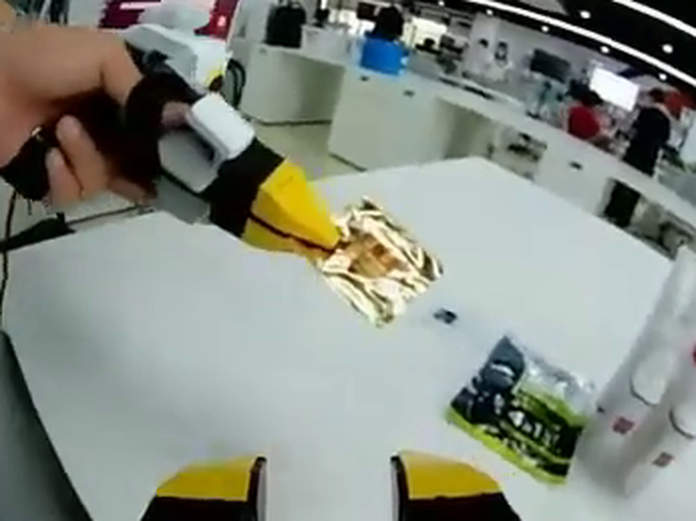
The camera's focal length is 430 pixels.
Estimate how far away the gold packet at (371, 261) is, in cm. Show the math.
True size ~ 5.3 cm
Opposite edges: (338, 230), (412, 299)
Size in pixels = sqrt((412 - 338)**2 + (299 - 230)**2) = 101 px
Depth = focal length * true size / size in pixels = 430 * 5.3 / 101 = 22.6 cm
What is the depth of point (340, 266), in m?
0.22
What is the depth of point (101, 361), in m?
0.29
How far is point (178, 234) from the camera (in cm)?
46.5
